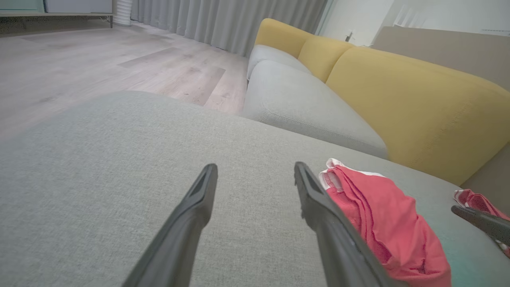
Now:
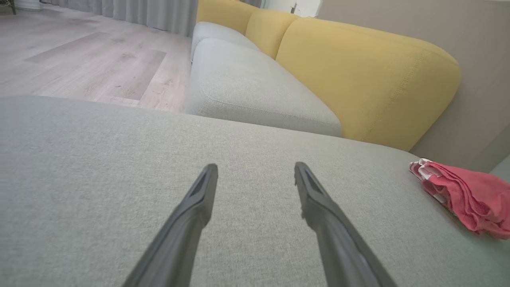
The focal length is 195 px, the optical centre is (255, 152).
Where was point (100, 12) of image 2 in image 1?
[175, 30]
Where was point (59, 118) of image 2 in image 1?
[175, 110]
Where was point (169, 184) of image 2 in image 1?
[252, 164]
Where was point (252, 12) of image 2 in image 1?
[306, 38]
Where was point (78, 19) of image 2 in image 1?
[157, 36]
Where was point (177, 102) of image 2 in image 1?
[232, 113]
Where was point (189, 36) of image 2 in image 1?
[245, 57]
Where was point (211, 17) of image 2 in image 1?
[269, 41]
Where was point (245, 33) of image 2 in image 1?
[298, 57]
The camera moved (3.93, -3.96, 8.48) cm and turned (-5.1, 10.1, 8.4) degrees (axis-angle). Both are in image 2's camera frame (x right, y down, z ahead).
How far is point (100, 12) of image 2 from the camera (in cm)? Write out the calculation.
Match in image 1: (175, 30)
Lens distortion: too large to triangulate
Depth ≈ 268.5 cm
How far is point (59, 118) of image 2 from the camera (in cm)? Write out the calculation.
Match in image 1: (175, 110)
Lens distortion: too large to triangulate
Depth ≈ 26.6 cm
